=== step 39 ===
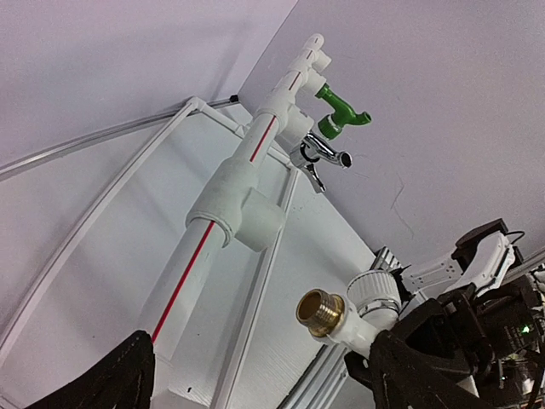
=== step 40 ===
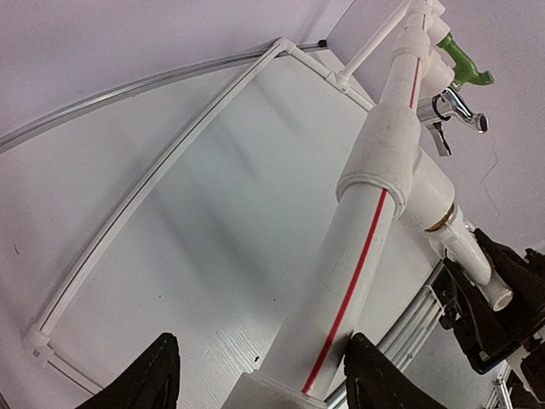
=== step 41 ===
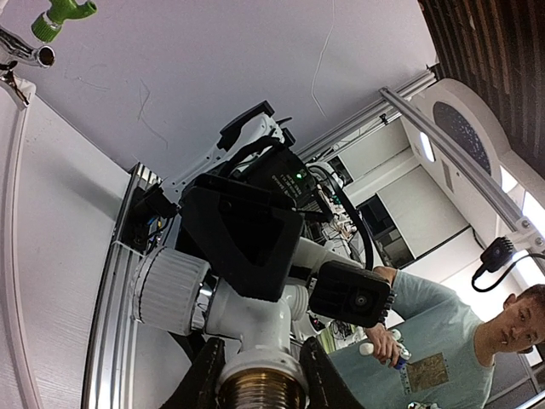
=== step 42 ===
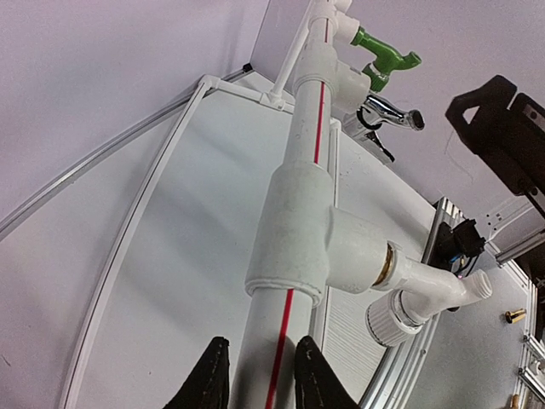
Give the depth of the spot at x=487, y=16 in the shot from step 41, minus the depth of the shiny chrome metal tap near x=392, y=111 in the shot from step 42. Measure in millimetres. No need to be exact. 1188 mm
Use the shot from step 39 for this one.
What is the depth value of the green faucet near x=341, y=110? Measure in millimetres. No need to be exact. 438 mm
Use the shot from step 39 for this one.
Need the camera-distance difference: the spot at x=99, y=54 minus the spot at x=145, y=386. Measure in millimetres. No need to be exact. 379 mm
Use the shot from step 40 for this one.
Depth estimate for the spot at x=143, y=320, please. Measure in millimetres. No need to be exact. 394 mm
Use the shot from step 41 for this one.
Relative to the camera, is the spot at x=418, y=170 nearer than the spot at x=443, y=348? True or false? false
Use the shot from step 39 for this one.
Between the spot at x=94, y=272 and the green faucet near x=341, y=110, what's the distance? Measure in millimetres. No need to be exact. 513 mm
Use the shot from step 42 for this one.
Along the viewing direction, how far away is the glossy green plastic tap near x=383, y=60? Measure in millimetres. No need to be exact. 329 mm
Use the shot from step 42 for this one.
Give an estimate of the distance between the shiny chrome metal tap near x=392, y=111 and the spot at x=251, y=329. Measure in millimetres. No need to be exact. 214 mm
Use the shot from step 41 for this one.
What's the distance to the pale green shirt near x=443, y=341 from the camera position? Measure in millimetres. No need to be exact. 688 mm
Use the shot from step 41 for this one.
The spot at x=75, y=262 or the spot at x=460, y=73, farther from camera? the spot at x=460, y=73
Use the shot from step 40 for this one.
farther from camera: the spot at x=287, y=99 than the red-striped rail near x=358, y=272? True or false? true
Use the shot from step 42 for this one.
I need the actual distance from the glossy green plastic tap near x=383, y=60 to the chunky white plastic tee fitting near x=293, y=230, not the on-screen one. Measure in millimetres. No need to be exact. 319 mm
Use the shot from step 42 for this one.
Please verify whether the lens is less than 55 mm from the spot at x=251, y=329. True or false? false
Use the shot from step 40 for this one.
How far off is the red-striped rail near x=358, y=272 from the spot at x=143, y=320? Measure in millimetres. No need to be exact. 402 mm
